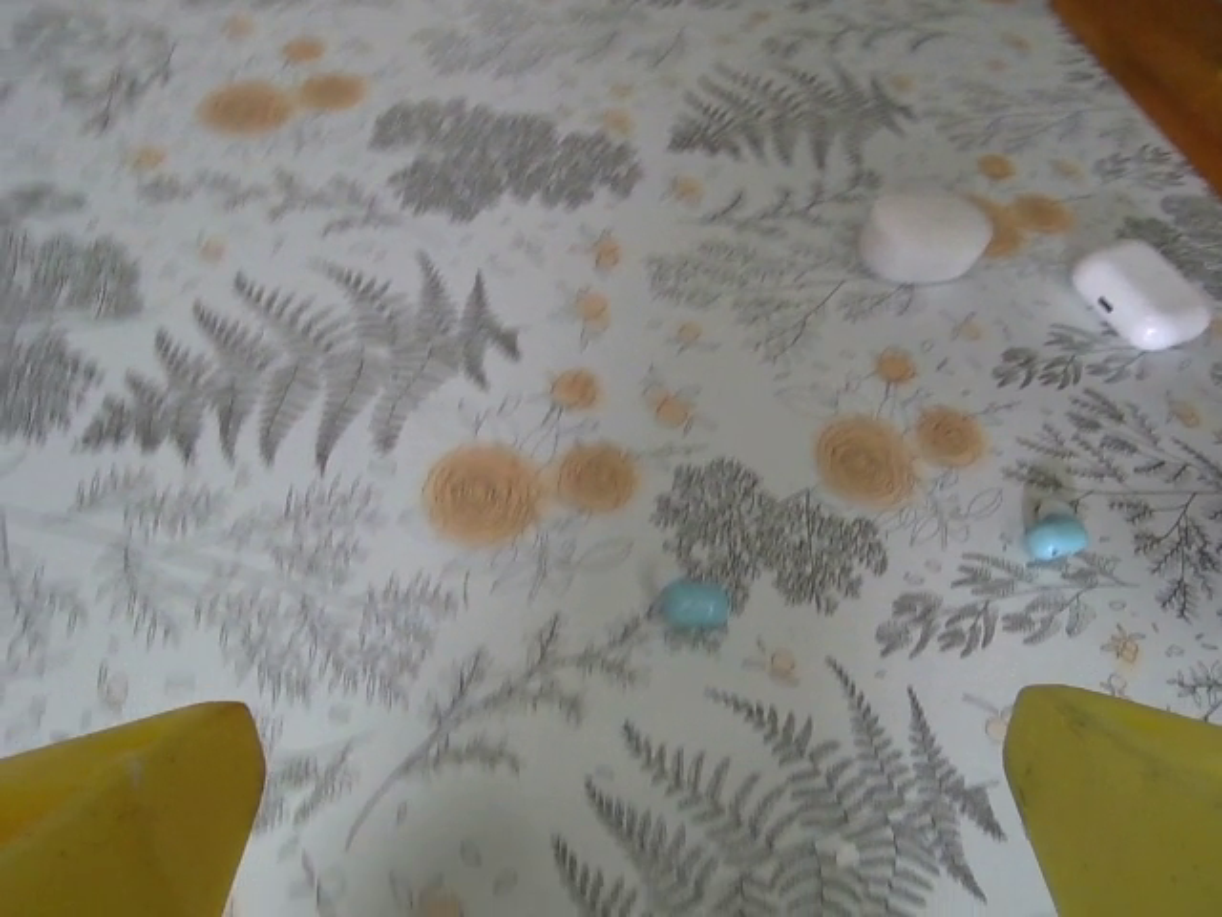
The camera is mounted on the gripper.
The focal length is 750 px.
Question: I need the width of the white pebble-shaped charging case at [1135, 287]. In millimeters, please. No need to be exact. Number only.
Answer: 55

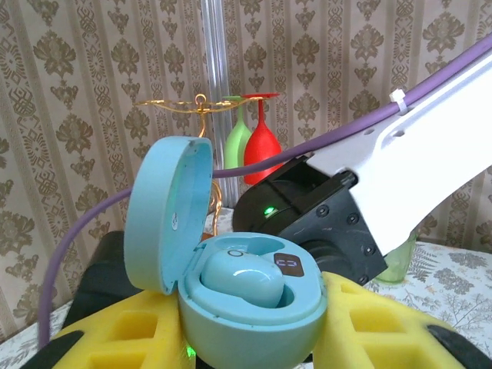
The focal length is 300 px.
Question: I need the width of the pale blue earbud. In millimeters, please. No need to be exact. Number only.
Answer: 11

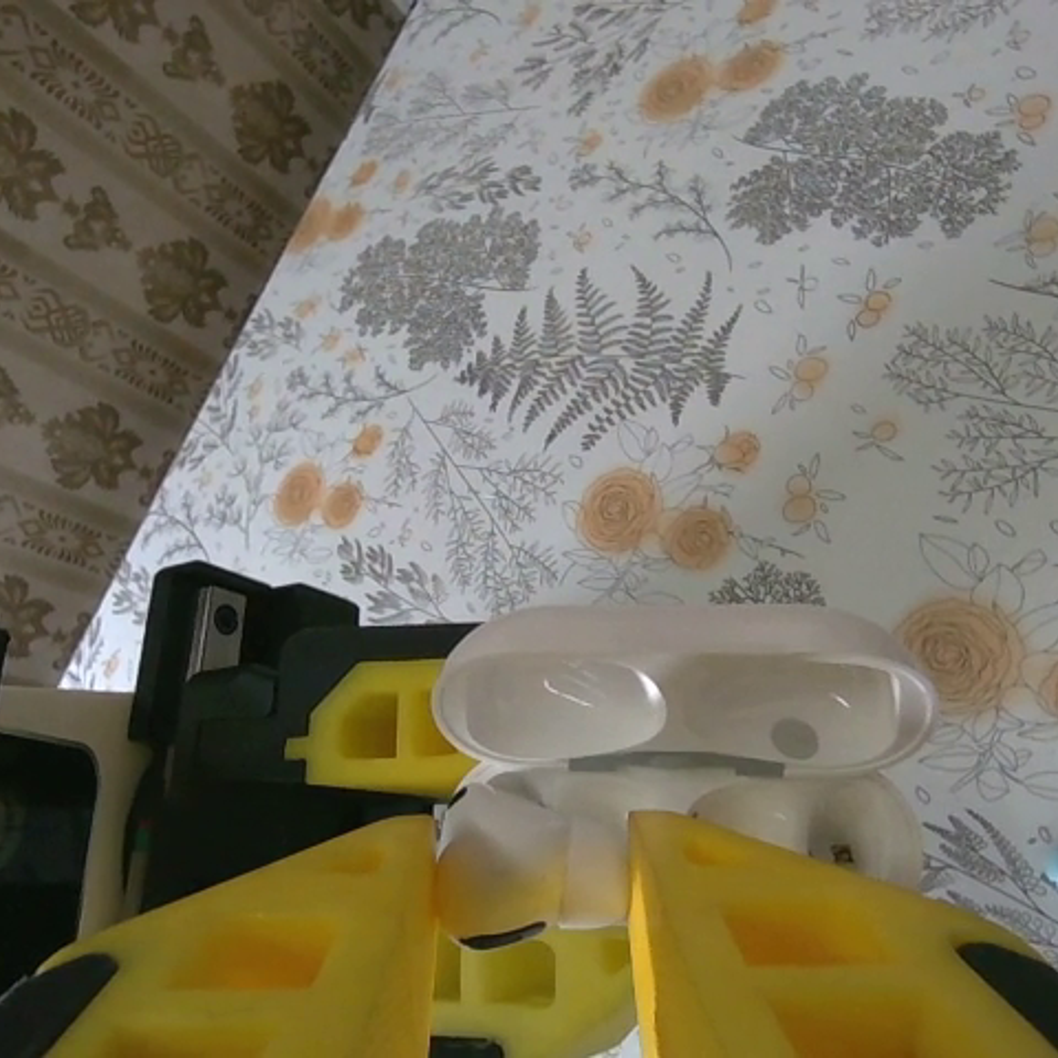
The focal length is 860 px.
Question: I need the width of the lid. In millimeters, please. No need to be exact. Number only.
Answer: 20

